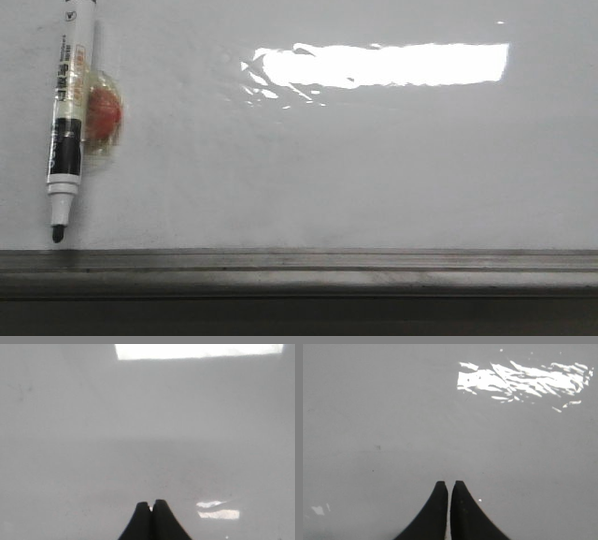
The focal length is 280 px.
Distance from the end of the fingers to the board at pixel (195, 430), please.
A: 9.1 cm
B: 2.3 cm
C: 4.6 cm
A
